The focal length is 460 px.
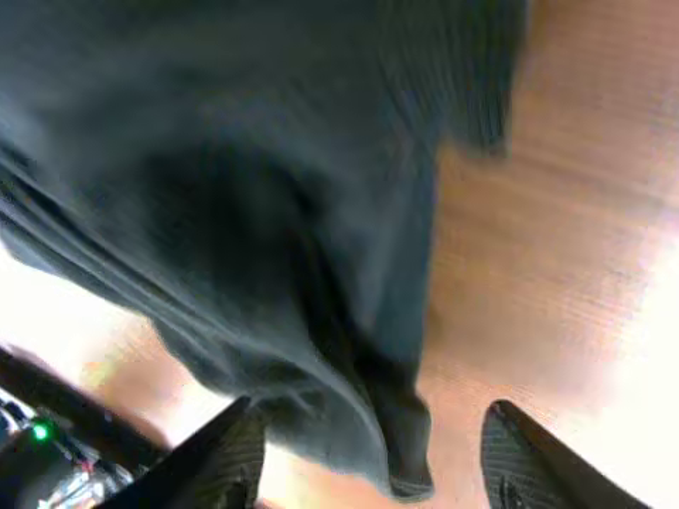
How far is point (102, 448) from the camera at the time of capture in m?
0.42

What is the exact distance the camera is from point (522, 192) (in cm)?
12.5

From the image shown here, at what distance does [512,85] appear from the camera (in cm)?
11.2

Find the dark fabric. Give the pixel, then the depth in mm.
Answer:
(249,212), 162 mm

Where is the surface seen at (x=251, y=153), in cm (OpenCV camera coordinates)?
(-2.8, -3.2, 14.9)

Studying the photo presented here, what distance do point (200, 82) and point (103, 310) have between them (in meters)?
0.22

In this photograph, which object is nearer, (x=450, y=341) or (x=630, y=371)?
(x=630, y=371)

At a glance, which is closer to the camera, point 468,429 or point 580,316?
point 580,316

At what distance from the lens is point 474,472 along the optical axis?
0.661 feet

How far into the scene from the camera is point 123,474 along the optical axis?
40.8 cm

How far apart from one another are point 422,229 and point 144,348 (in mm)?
239

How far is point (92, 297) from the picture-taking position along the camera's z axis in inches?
12.20

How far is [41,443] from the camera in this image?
425mm

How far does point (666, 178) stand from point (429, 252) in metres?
0.07

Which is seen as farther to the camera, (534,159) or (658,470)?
(658,470)

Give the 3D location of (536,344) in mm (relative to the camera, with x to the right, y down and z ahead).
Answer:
(66, 30, 148)

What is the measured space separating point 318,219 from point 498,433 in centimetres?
9.2

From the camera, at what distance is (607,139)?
0.11 meters
